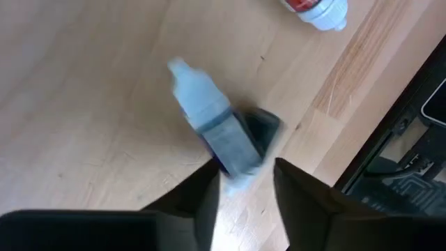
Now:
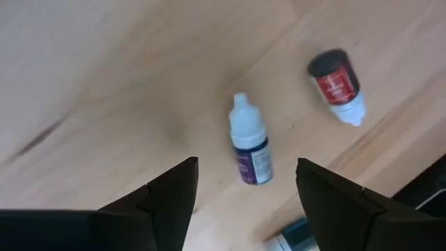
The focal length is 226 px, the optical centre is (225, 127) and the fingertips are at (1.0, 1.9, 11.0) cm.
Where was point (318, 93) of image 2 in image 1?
[279, 2]
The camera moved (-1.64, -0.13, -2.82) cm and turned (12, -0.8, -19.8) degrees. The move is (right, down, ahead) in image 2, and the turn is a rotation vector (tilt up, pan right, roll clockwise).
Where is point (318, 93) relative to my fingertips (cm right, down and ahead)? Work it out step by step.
Same point in image 1: (279, 2)
Lens distortion: small
With the camera's turn undone = (279, 2) rotated by (-12, 0.8, 19.8) degrees = (307, 80)
Shift in y = 80 - 93 = -13 px
Pixels from centre = 80 - 127 = -47 px
Depth = (focal length * move down - pixels from centre * move ahead) / shift = (226 * (-0.13) - (-47) * (-2.82)) / (-13) = (-29.38 - 132.54) / (-13) = -161.92 / (-13) = 12.5 cm
Right of the camera = (x - centre x) * depth / focal length = (318 - 225) * 12.5 / 226 = 5.1 cm
Down from the camera = (y - centre y) * depth / focal length = (93 - 127) * 12.5 / 226 = -1.9 cm
Offset = (right, down, depth) - fingertips = (5.1, -1.9, 12.5) - (1.0, 1.9, 11.0) = (4.1, -3.8, 1.5) cm
Between the fingers? no
